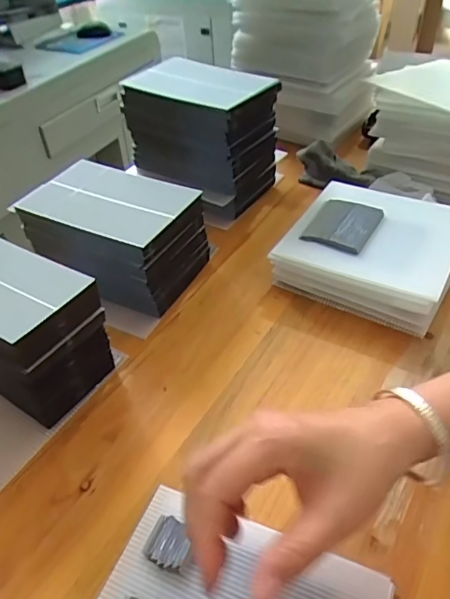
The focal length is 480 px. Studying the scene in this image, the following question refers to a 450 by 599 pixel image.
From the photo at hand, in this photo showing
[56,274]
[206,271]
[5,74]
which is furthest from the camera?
[5,74]

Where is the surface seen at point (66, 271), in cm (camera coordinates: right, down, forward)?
(-12.6, -2.2, 38.4)

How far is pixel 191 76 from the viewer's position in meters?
0.588

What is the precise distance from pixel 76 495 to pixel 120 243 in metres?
0.213

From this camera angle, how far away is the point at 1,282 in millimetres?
377

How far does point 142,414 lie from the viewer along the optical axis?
40.9 centimetres

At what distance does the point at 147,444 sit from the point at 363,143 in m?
0.560

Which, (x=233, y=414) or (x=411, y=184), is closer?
(x=233, y=414)

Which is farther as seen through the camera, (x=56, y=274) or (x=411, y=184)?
(x=411, y=184)

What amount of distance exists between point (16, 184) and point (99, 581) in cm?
115.7

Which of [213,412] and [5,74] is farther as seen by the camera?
[5,74]

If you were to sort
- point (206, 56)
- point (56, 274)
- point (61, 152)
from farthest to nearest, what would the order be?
point (206, 56) > point (61, 152) > point (56, 274)

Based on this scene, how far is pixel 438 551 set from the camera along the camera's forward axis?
1.057 feet

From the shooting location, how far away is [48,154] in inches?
48.91

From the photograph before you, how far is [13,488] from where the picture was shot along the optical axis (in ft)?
1.186

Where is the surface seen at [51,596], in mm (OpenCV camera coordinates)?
(-111, 189, 307)

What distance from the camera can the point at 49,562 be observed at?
32.1cm

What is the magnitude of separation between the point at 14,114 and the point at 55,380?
1037mm

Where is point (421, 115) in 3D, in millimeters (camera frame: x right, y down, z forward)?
(233, -219, 575)

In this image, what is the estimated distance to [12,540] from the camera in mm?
333

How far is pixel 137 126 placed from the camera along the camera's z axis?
59.6 centimetres

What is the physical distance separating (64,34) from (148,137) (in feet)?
3.497

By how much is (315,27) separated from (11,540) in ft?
2.175
